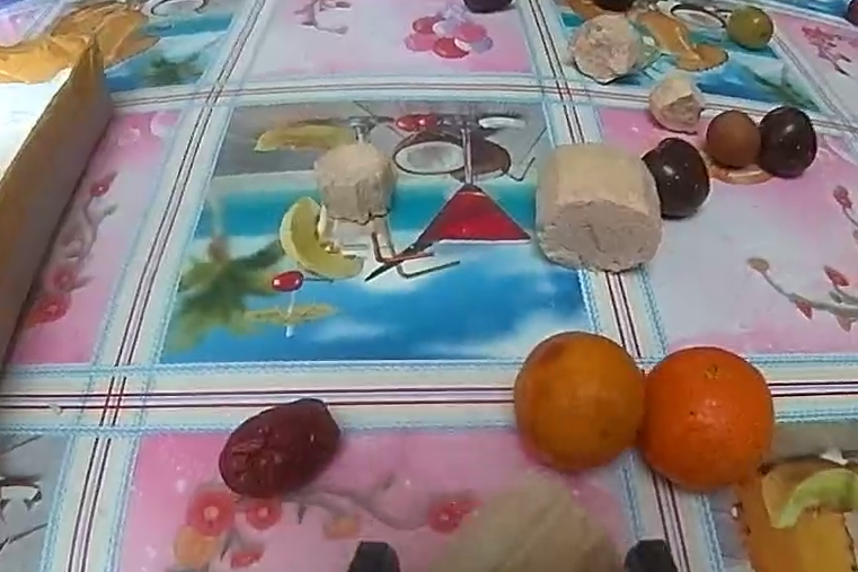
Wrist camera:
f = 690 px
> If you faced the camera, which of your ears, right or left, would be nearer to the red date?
right
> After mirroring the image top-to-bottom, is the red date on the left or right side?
left
